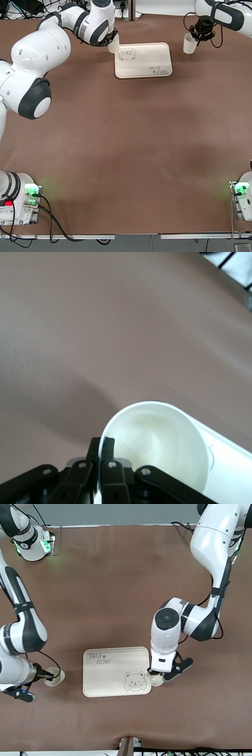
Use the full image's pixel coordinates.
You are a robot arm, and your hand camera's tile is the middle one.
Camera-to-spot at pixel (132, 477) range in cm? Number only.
11.3
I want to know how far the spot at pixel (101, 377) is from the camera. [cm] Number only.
26.9
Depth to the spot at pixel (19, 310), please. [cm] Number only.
26.4
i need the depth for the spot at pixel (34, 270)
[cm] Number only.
27.4
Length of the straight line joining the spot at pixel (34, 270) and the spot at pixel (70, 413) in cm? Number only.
20.3
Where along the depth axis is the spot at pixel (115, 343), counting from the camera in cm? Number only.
27.8
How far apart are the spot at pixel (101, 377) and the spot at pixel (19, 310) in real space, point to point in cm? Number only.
14.2
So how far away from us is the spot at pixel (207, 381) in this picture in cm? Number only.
29.0
